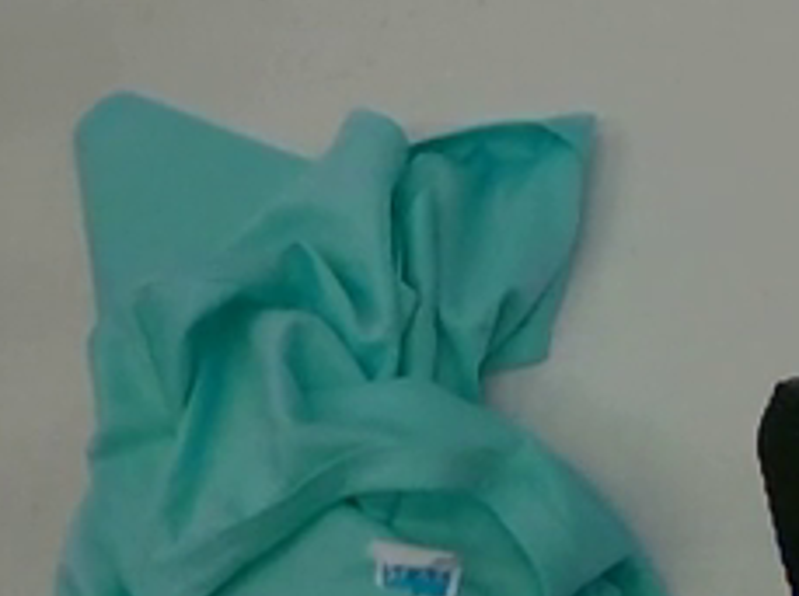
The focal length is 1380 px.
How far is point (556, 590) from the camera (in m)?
0.408
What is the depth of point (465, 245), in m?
0.494
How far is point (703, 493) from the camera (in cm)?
45.1
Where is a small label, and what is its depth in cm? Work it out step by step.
Pixel: (427, 576)
Opposite edges: (374, 564), (460, 581)
Size in the image = √((460 − 374)² + (581 − 564)²) = 88 px
Physical size ≈ 2.6 cm
Depth = focal length × physical size ÷ size in the image = 1380 × 2.6 ÷ 88 = 40.8 cm
